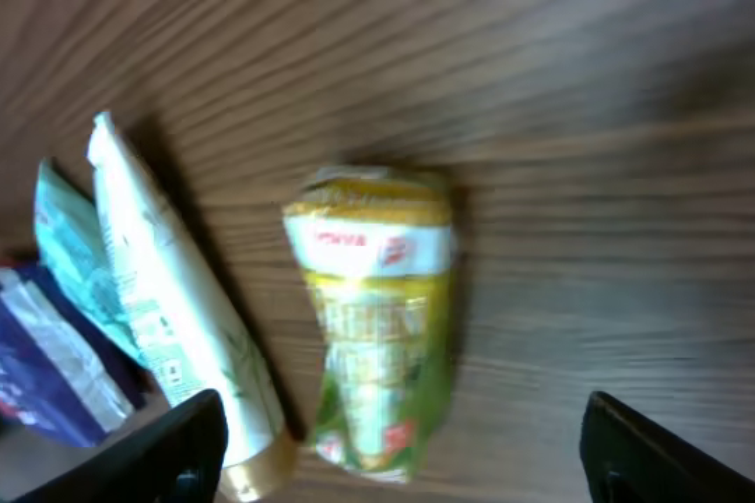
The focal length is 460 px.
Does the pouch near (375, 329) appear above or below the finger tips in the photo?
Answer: above
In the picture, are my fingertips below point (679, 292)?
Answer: yes
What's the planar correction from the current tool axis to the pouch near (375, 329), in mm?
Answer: 9 millimeters to the left / 20 millimeters down
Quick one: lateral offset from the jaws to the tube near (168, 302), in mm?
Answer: 118 millimeters to the left
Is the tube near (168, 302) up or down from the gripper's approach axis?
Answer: down
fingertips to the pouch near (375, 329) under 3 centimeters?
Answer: no
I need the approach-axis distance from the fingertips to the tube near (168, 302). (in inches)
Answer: about 4.8 inches
